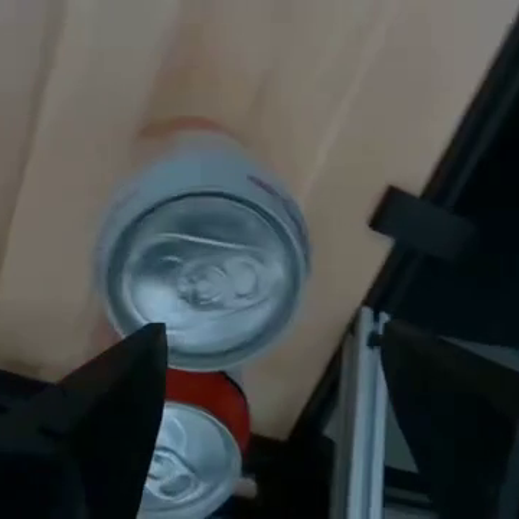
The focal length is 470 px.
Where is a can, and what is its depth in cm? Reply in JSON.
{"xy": [202, 250], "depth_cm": 12.3}
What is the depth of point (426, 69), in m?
0.233
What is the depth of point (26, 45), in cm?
20.9
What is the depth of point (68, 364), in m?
0.274
